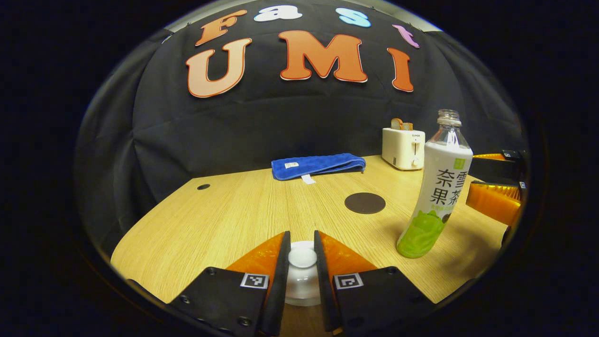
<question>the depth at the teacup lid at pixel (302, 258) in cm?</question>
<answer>That's 10.0 cm.</answer>
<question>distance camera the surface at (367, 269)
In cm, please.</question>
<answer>Around 7.1 cm.</answer>
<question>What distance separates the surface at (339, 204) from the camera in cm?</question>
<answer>Around 33.6 cm.</answer>
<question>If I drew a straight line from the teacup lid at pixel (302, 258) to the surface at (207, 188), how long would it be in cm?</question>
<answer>~52.7 cm</answer>
